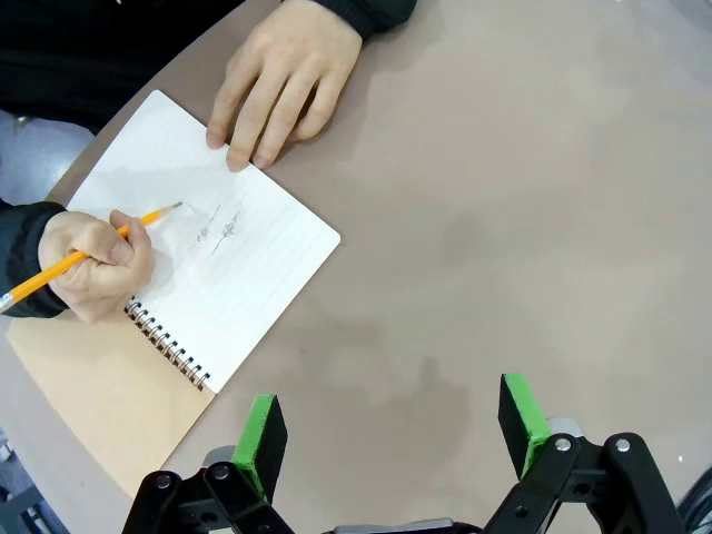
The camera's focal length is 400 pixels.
Question: is the spiral-bound notebook at (240,284) closer than 0.6 meters to the camera
Format: JSON
Answer: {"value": true}

Question: Relative to the camera, is the spot at (167,151) nearer than the orange pencil at (66,265)? Format: JSON
Answer: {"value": false}

Question: Please compare the spot at (184,86) and the spot at (615,401) and say which is nearer to the camera. Format: JSON
Answer: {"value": "spot at (615,401)"}

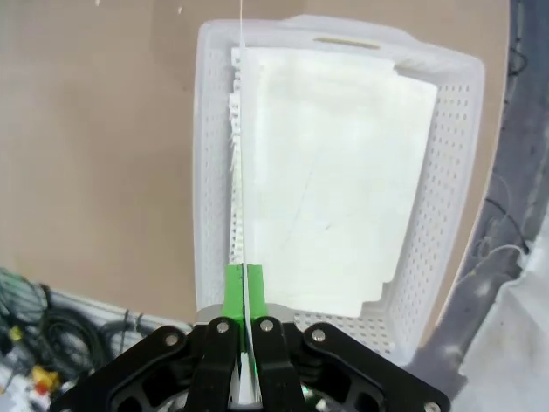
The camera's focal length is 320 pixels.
Question: is the basket at (204,171) closer than 0.6 meters to the camera
Format: JSON
Answer: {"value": true}

Question: Relative to the camera, is the spot at (197,284) nearer than the spot at (273,282)? Format: JSON
Answer: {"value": true}

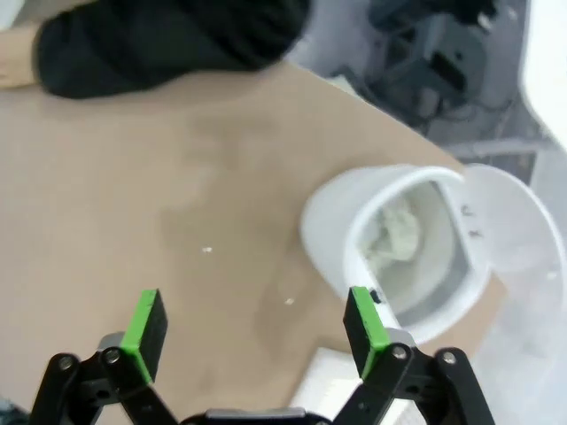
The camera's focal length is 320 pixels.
Question: is the white bin at (328,238) closer than 0.2 meters to the camera
Format: JSON
Answer: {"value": false}

Question: Relative to the camera, is the spot at (280,112) nearer than the spot at (249,19)? Format: JSON
Answer: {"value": false}

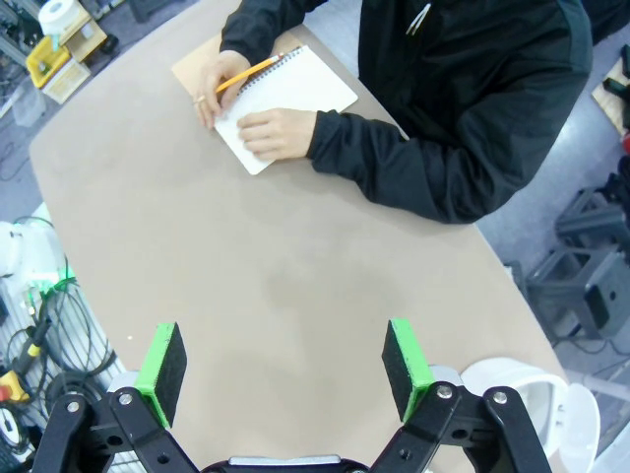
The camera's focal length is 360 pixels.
Question: is the white bin at (536,393) closer than 0.3 meters to the camera
Format: JSON
Answer: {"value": false}

Question: Relative to the camera, is the spot at (146,193) nearer than the spot at (305,123)? Format: JSON
Answer: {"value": false}

